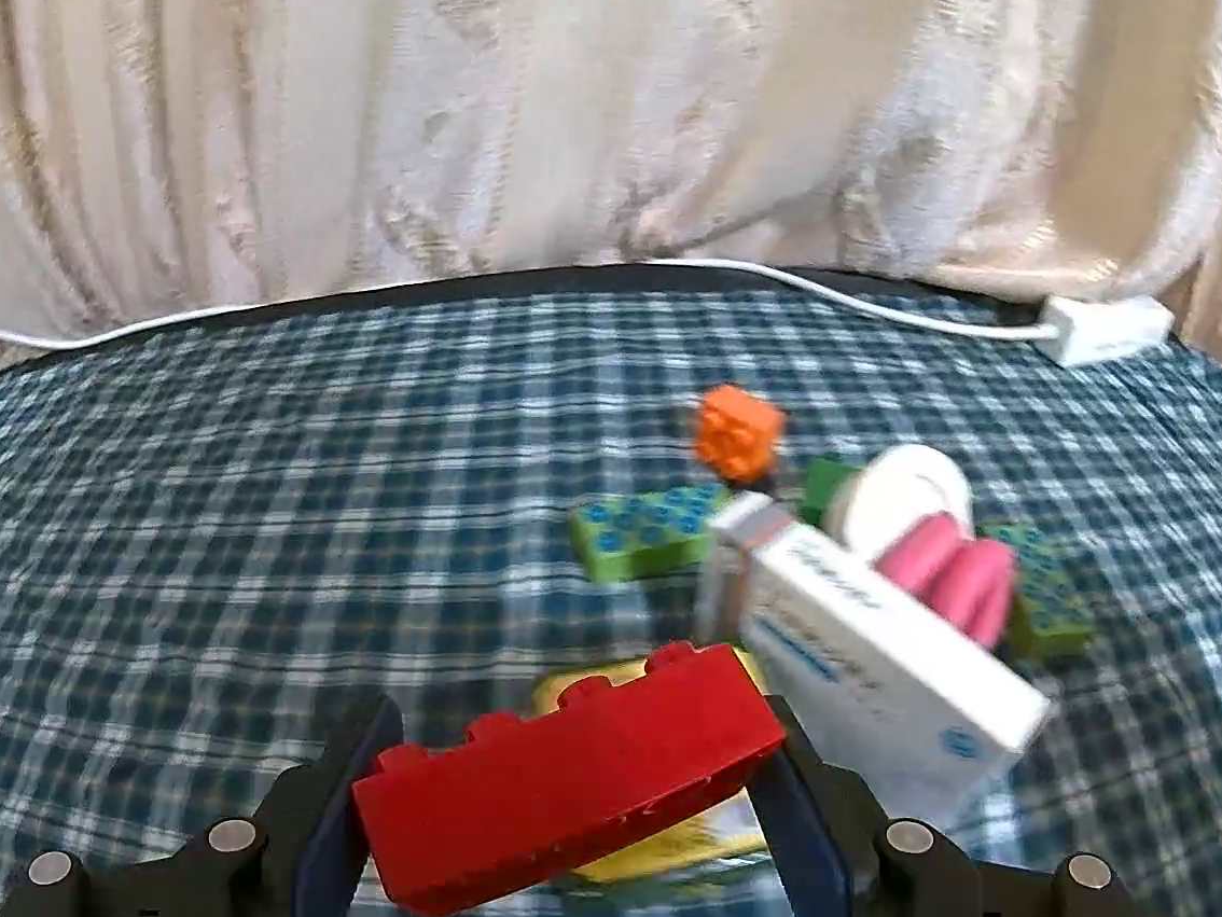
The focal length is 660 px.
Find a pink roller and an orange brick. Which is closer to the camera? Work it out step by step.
Pink roller: at (944, 575), depth: about 19.9 cm
Orange brick: at (739, 430), depth: about 27.3 cm
Compare the depths: 19.9 < 27.3
Closer: pink roller
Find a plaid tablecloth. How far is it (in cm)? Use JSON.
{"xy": [190, 575], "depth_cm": 26.0}
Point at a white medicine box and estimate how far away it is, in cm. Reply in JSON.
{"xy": [879, 652], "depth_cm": 14.6}
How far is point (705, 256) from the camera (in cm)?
46.2
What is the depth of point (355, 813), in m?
0.09
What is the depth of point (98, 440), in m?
0.35
